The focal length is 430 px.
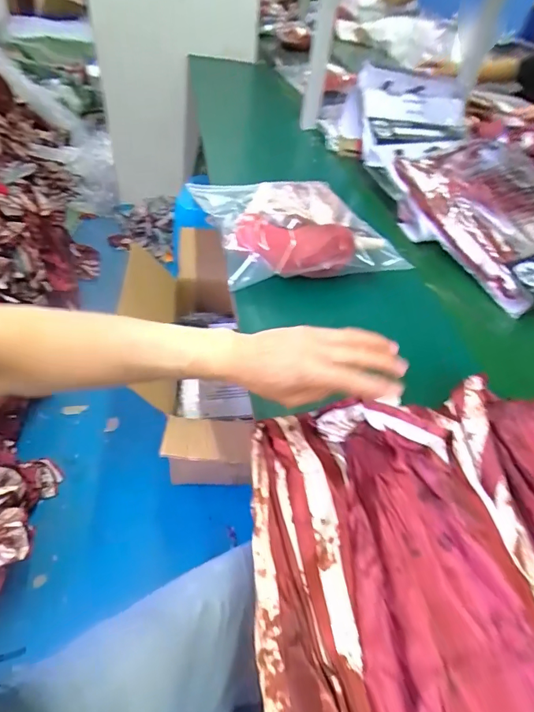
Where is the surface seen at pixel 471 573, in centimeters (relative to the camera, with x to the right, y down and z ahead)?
(18.2, 19.3, 38.6)

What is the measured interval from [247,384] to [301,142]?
102.5 centimetres

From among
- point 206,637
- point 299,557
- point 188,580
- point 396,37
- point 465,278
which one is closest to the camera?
point 299,557

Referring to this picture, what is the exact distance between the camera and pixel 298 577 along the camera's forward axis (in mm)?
392

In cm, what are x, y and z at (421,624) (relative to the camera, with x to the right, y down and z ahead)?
(11.3, 19.7, 31.9)

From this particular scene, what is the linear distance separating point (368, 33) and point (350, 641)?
8.726ft

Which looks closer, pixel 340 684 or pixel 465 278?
pixel 340 684

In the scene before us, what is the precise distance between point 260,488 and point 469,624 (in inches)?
8.50

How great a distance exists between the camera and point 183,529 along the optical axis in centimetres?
119.1

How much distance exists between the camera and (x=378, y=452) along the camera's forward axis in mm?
450

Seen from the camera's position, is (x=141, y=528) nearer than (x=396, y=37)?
Yes

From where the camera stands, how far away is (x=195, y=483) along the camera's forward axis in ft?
4.045

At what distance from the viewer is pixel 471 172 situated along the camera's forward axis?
2.664 ft

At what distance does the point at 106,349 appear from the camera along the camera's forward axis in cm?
40.4

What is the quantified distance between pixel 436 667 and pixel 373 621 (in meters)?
0.060

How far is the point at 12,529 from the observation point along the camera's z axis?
97.7cm

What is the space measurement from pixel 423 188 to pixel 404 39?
1755mm

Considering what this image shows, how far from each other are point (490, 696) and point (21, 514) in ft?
3.315

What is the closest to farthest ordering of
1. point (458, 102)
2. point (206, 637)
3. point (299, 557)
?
point (299, 557)
point (206, 637)
point (458, 102)

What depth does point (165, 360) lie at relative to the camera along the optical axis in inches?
16.51

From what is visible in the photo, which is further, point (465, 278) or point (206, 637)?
point (465, 278)

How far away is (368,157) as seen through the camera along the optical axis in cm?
100.1

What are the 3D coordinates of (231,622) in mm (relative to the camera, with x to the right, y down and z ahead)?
(-44, 336, 547)
